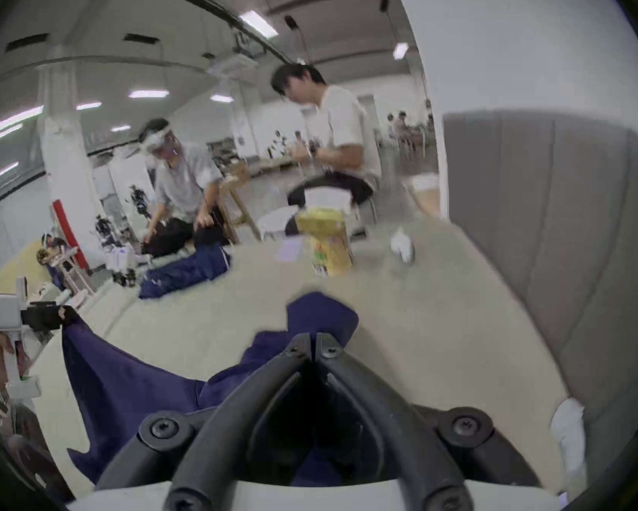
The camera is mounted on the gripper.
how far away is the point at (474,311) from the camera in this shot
36.8 cm.
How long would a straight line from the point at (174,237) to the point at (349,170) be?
Roughly 115.4 cm.
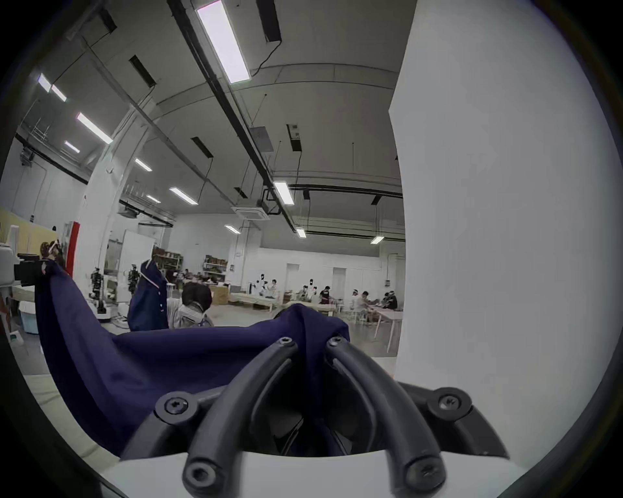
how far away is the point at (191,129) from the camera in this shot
408.2 cm.
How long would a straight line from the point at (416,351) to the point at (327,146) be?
Roughly 559.3 cm.
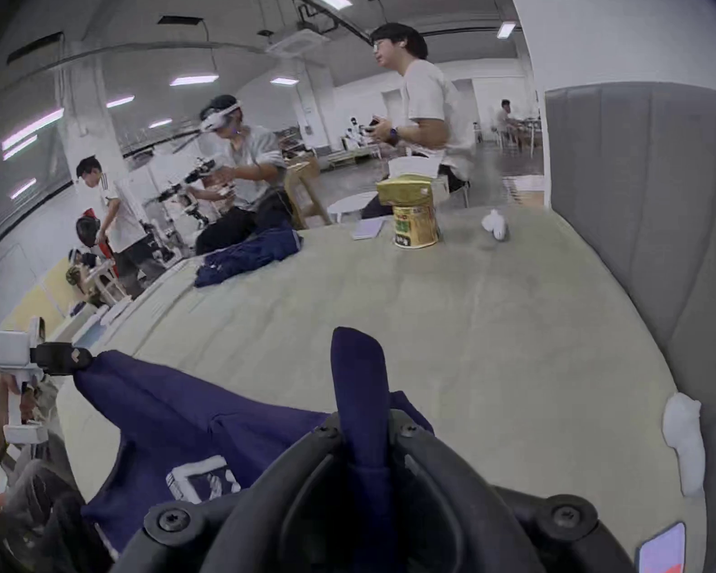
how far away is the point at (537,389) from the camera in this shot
24.9 cm.
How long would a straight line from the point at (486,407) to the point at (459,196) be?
Roughly 109.0 cm.
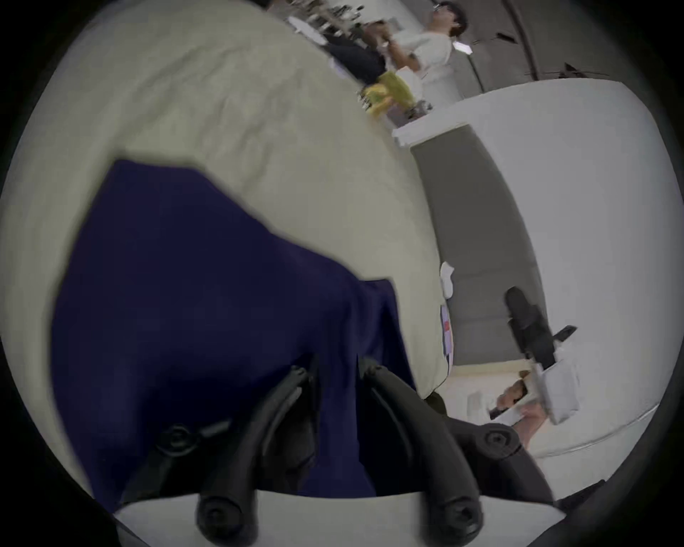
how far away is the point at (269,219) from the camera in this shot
18.1 cm.
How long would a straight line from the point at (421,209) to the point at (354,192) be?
Roughly 46.8 cm.
